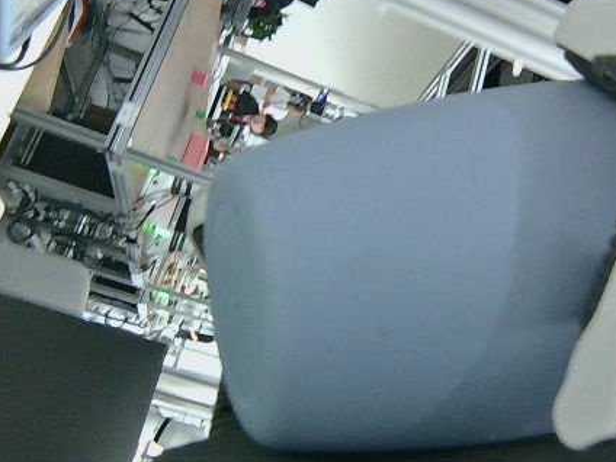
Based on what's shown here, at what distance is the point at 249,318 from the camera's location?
10.3cm

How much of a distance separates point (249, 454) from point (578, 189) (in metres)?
0.063

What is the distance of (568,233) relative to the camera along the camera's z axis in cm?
9.8

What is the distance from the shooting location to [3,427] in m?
0.703

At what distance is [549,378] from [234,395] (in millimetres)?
49

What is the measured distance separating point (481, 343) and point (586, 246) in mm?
22

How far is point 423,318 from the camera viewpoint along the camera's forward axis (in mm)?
96

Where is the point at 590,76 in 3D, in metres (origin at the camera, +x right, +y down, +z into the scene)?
(0.049, -0.027, 0.113)

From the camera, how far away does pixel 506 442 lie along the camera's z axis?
103 mm

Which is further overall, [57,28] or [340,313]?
[57,28]

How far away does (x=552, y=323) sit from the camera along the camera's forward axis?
0.318 ft

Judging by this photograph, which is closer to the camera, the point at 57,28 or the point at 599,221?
the point at 599,221

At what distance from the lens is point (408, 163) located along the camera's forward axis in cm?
10.3

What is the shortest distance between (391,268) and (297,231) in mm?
15

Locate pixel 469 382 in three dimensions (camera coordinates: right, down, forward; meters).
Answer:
(0.024, 0.022, 0.097)

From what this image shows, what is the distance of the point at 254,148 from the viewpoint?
0.114 m

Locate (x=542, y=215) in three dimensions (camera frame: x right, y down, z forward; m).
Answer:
(0.035, -0.002, 0.099)

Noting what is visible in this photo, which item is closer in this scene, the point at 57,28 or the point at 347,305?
the point at 347,305

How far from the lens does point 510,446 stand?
0.102 metres
